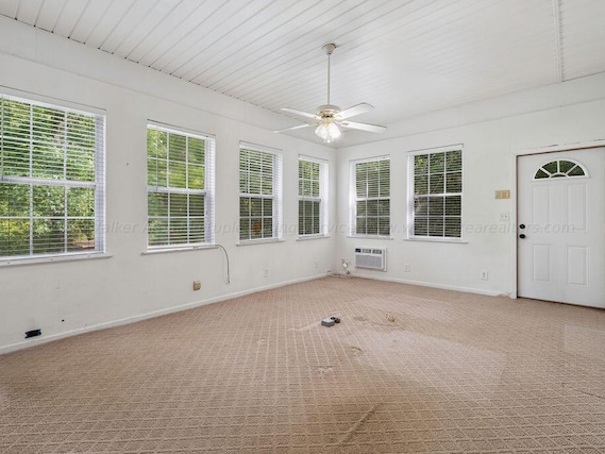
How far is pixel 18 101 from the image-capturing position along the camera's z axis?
118 inches

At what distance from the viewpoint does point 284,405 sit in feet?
6.77

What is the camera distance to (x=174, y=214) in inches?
166

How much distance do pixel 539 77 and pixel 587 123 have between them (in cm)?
87

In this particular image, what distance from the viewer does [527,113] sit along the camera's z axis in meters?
4.62

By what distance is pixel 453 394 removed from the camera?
219 cm

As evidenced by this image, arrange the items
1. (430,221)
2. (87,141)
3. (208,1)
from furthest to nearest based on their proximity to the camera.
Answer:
(430,221) → (87,141) → (208,1)

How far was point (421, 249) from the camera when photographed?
5680 mm

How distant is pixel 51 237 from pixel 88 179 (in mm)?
689

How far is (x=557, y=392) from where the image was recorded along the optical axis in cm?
222

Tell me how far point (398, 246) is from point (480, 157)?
77.3 inches

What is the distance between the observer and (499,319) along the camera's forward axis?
383 cm

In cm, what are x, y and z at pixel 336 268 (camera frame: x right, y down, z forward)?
(72, 88, 689)

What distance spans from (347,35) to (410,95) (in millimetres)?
1926

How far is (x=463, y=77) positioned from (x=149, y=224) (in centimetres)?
432

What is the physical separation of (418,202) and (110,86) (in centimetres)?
485

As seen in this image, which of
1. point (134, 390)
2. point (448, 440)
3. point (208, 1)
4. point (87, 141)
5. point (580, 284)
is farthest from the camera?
point (580, 284)

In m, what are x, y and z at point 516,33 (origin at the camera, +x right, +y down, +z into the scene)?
(2.06, -1.87, 3.14)

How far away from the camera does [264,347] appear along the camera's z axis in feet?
9.90

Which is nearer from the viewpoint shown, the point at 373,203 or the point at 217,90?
the point at 217,90

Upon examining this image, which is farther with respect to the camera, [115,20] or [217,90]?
[217,90]

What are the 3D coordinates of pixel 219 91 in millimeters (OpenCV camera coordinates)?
(-1179, -1918, 4615)
